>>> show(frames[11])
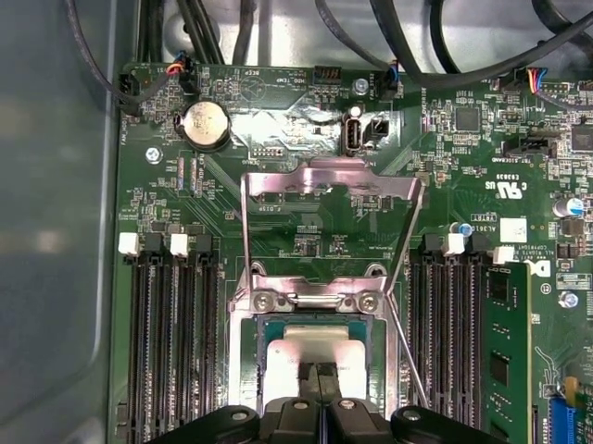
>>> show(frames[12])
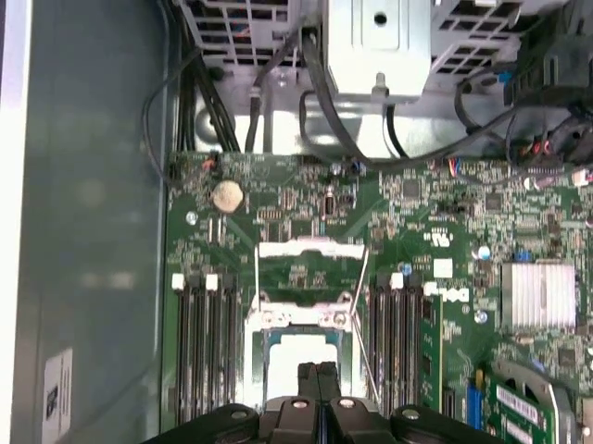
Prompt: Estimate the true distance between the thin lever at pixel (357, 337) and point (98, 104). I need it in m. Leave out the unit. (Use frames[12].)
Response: 0.194

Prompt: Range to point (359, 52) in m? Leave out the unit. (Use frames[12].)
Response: 0.167

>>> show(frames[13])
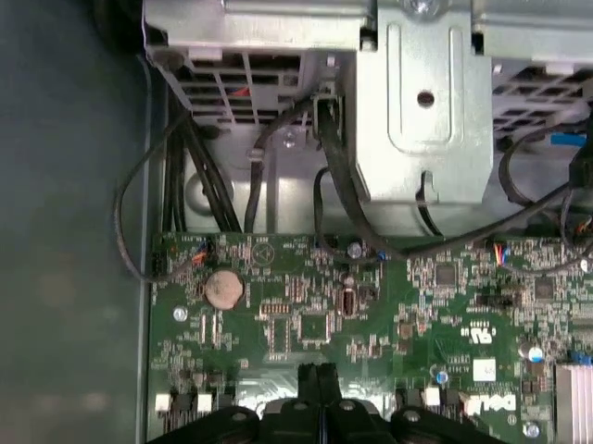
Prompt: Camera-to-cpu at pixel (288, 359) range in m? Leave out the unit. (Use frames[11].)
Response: 0.157

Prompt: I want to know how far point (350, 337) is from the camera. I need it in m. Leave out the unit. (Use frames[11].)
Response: 0.162

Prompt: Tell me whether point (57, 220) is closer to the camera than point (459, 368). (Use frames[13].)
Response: yep

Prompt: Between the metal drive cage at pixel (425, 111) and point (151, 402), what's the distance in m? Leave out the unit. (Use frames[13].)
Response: 0.193

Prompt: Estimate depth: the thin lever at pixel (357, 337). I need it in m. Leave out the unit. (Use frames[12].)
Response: 0.238

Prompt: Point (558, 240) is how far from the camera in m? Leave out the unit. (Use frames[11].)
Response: 0.174

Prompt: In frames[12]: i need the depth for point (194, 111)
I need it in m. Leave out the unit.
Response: 0.261

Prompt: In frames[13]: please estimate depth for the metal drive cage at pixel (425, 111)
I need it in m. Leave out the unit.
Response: 0.126

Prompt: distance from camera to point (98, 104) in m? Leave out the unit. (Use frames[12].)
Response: 0.150

